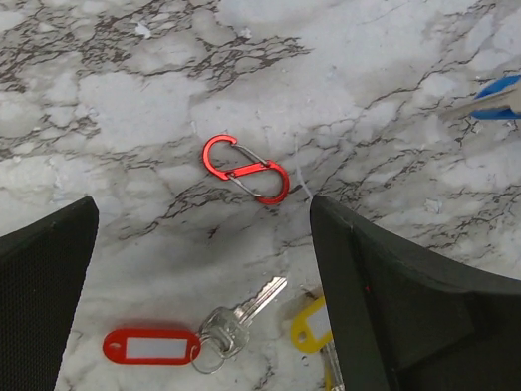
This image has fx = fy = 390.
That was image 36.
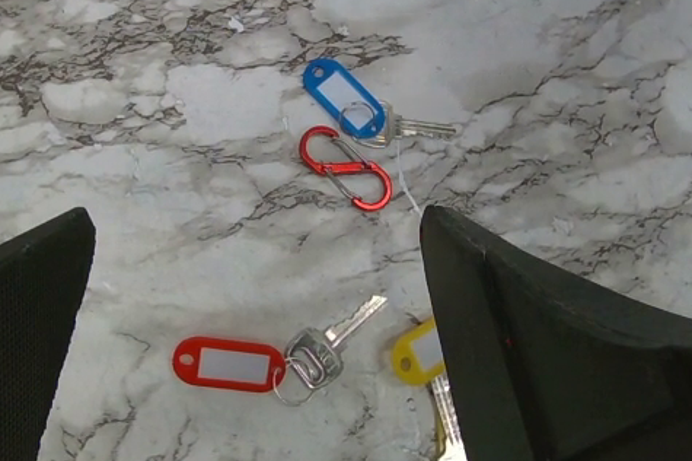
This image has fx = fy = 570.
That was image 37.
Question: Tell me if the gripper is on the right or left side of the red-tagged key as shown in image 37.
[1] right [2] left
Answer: 1

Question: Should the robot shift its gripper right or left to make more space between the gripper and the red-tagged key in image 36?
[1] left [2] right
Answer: 2

